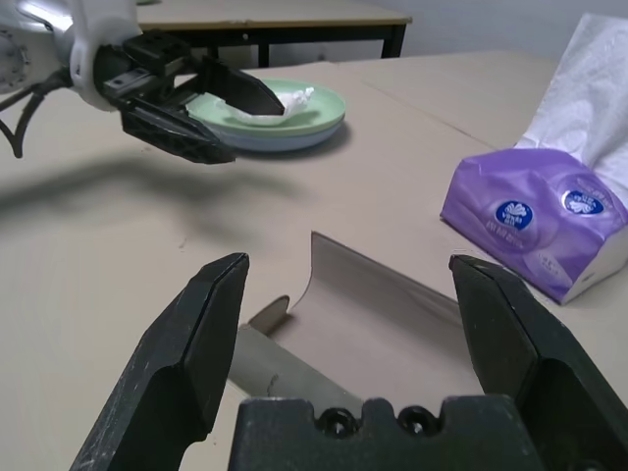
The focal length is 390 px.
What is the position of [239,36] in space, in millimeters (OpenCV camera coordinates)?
(-190, -542, 1061)

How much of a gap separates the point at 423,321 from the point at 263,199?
7.33 inches

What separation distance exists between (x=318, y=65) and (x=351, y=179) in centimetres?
43.2

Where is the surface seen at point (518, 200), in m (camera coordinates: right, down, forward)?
(0.152, -0.024, 0.280)

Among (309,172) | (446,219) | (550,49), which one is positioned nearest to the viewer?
(446,219)

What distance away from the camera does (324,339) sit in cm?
23.2

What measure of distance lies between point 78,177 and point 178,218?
11.6cm

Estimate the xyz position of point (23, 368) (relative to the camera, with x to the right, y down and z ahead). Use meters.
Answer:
(-0.149, 0.071, 0.200)

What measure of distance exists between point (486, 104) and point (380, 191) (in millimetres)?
371

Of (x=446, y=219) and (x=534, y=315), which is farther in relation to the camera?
(x=446, y=219)

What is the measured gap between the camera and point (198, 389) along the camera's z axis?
0.082 meters

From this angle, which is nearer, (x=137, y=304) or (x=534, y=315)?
(x=534, y=315)

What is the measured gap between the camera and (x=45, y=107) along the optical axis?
1.526 feet

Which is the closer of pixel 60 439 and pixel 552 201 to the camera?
pixel 60 439

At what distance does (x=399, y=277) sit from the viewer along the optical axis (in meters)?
0.213

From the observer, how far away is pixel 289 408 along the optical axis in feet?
0.201

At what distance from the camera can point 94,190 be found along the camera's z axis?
1.104ft

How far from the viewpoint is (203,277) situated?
10.3 cm

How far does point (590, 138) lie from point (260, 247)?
0.251 m

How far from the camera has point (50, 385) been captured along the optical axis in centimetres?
19.5

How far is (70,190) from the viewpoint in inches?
13.11

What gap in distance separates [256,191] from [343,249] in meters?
0.156

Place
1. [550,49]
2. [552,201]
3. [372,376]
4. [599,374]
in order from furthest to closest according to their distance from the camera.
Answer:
[550,49]
[552,201]
[372,376]
[599,374]
